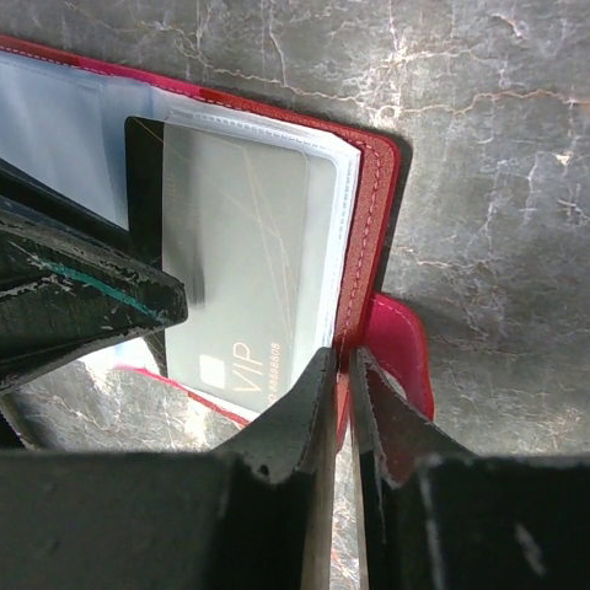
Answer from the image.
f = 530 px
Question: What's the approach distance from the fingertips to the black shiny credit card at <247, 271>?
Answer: About 2.0 cm

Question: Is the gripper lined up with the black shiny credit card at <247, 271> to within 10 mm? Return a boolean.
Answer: False

